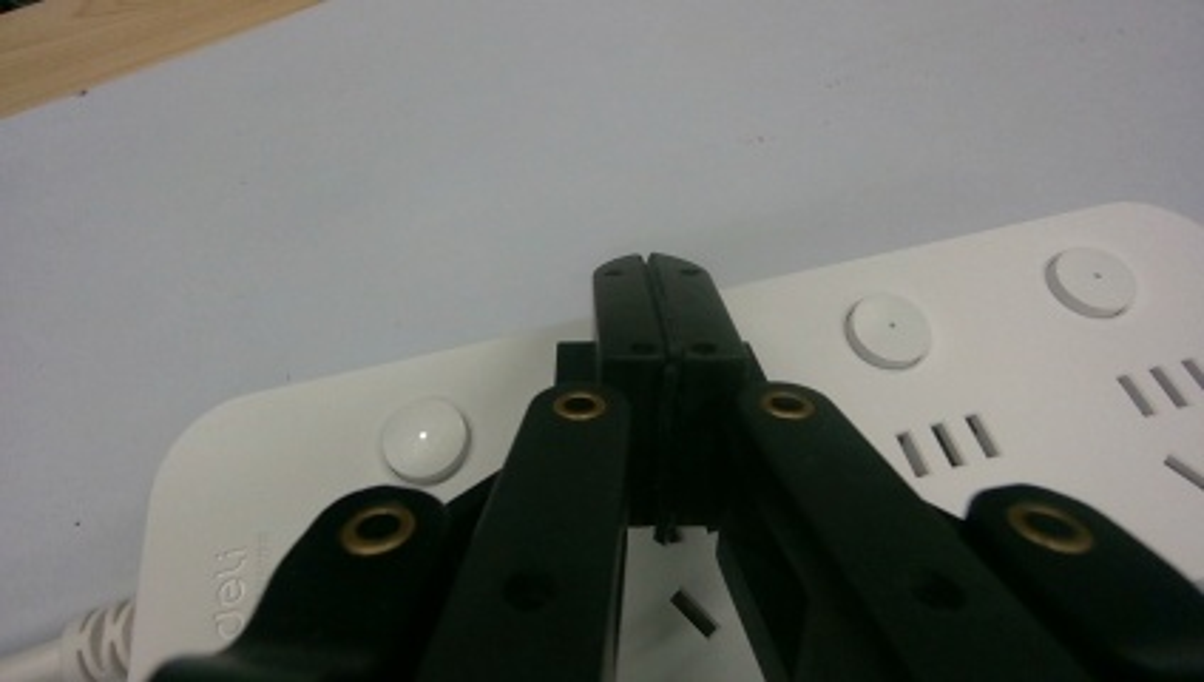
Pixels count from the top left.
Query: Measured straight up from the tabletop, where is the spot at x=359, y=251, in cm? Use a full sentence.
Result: Relative to the tabletop, the height of the spot at x=359, y=251 is 0.0 cm.
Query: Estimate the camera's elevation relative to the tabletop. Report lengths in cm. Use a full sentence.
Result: The lens's height over the tabletop is 12.9 cm.
